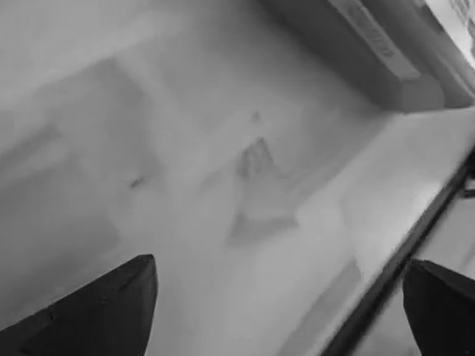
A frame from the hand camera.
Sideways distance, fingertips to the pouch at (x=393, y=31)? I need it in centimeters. Right by 4.7 centimeters
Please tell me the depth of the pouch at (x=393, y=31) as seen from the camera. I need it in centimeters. 15.5 centimeters
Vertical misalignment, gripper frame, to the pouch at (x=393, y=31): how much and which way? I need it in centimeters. Up by 6.3 centimeters
